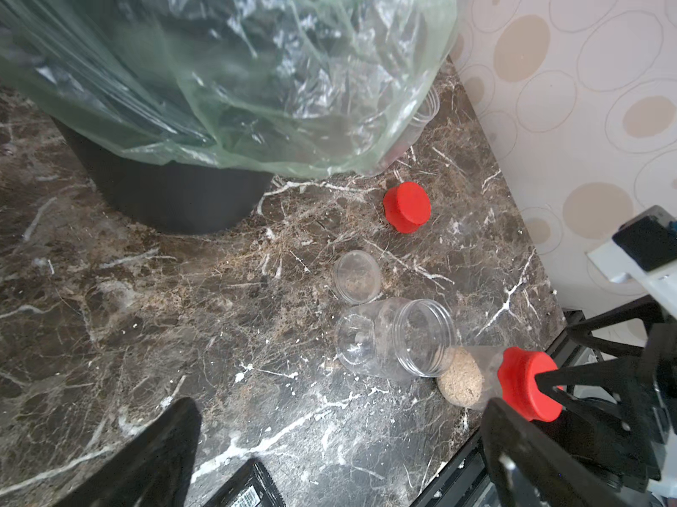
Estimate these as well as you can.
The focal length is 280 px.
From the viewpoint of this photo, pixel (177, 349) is 268 mm away.
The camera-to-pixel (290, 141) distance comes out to 118 mm.
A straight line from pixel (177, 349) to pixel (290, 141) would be 237 mm long.
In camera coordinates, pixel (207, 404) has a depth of 268 mm.
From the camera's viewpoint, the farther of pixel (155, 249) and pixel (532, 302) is pixel (532, 302).
